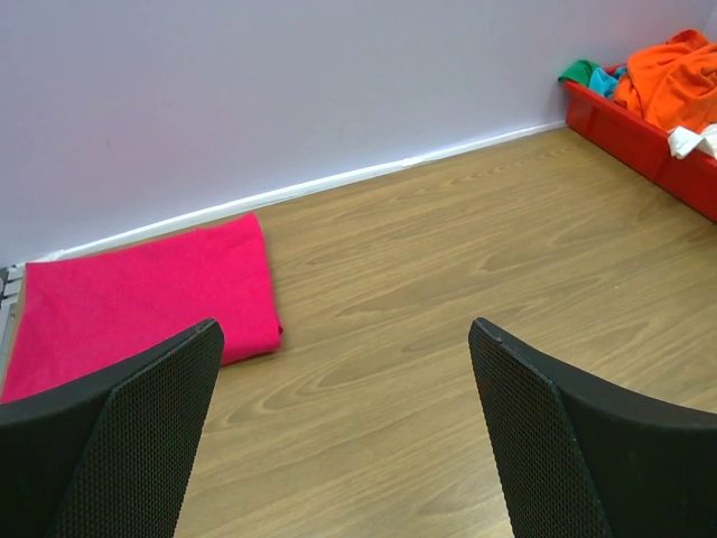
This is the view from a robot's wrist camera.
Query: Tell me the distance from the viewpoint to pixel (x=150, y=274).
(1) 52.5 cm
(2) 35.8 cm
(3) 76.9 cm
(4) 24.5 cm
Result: 1
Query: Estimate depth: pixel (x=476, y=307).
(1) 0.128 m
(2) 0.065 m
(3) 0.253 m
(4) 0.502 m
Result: 4
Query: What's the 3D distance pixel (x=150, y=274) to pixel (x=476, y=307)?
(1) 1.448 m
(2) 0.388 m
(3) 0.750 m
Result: 2
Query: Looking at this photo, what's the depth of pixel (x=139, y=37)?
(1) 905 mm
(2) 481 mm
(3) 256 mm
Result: 2
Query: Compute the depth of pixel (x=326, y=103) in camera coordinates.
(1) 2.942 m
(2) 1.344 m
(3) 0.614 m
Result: 3
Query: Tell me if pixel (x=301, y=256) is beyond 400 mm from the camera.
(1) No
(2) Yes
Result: 2
